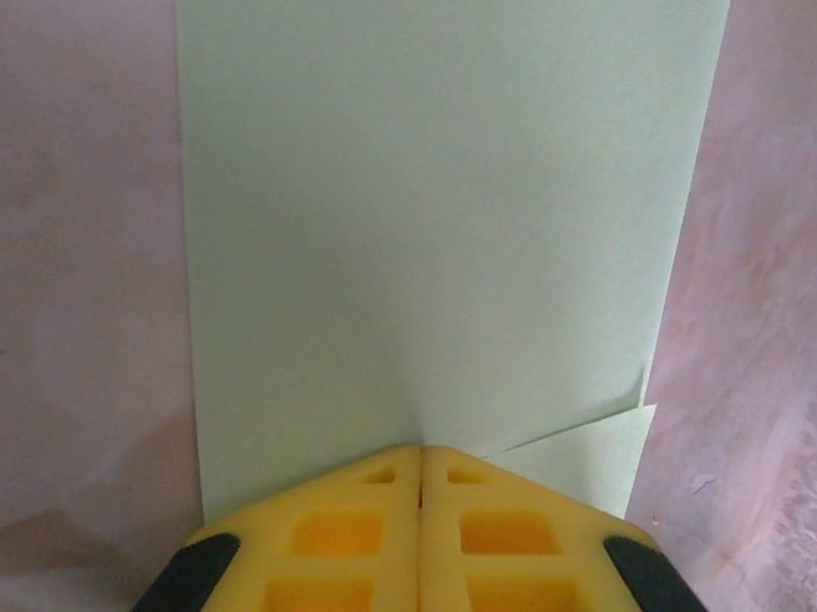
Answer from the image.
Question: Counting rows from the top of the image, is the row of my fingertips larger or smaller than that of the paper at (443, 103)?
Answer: Larger

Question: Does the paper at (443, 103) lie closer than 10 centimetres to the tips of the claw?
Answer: Yes

